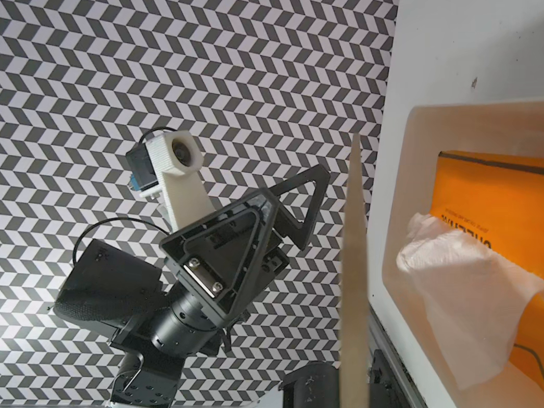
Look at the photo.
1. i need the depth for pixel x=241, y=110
63.4 cm.
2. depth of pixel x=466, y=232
15.6 cm.
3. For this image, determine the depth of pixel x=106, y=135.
63.2 cm.
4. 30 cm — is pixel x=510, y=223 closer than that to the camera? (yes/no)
Yes.
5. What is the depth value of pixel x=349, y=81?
63.2 cm.
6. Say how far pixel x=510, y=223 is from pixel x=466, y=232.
2.7 cm.
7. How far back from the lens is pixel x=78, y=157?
63.8 cm.
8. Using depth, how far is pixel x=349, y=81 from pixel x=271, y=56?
14.0 cm.
